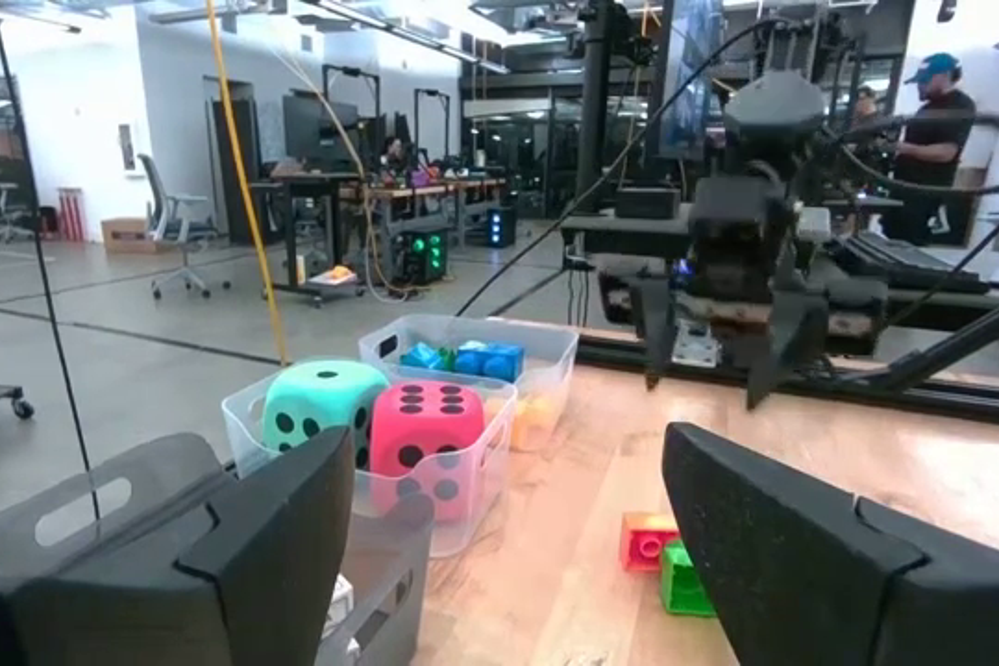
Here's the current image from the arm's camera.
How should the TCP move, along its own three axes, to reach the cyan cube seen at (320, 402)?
Left 0.109 m, down 0.147 m, forward 0.318 m.

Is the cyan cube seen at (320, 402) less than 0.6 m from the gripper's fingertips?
Yep.

